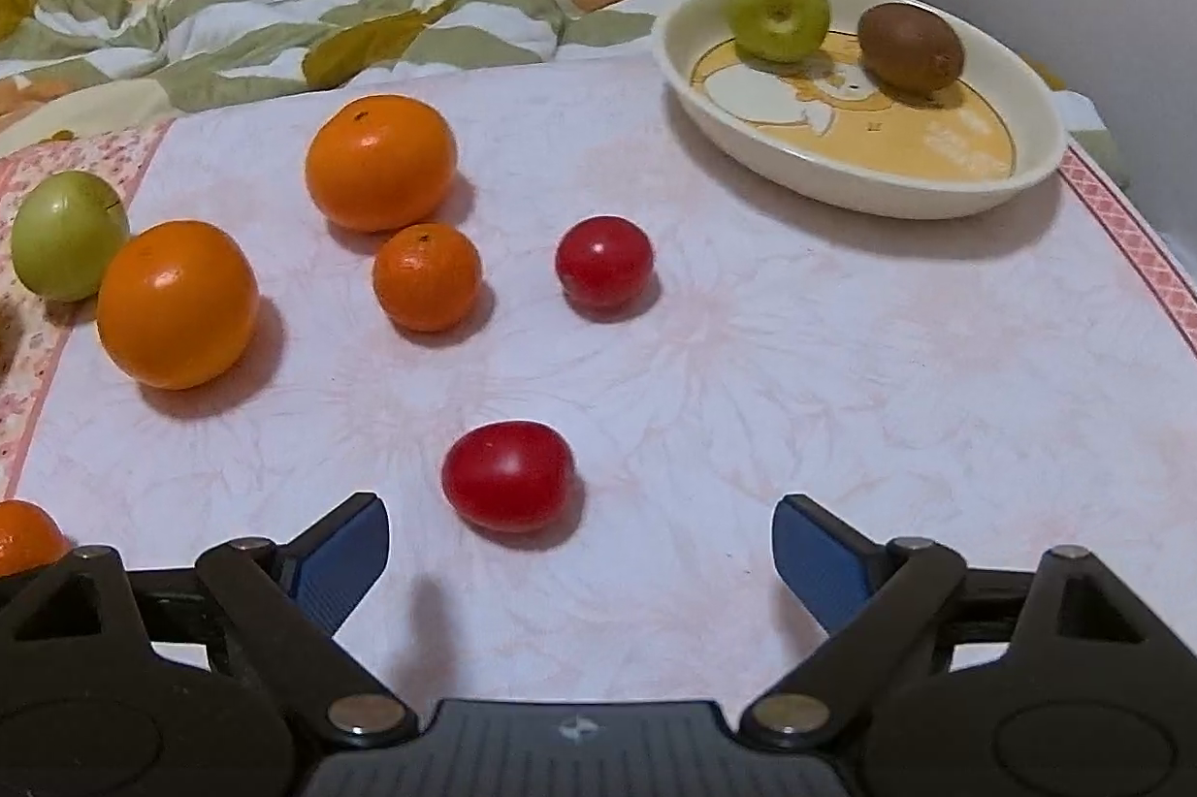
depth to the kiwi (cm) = 30.3
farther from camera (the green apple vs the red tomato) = green apple
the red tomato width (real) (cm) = 3.5
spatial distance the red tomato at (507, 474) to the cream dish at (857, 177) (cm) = 15.7
